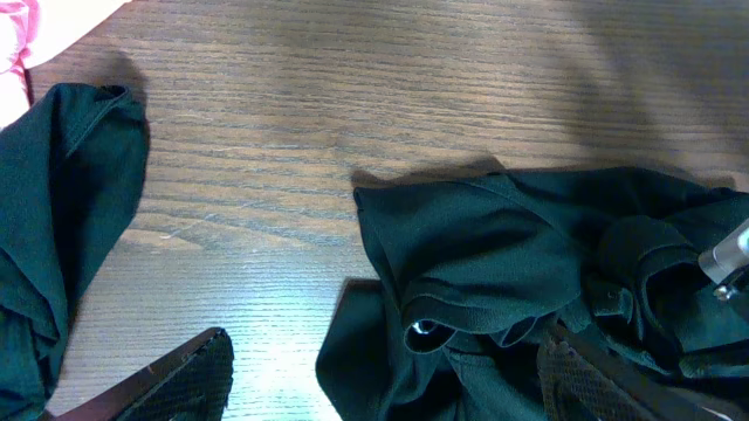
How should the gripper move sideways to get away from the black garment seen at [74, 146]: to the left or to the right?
right

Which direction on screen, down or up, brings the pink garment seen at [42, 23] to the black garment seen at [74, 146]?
down

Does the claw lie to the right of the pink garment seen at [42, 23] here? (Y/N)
Y

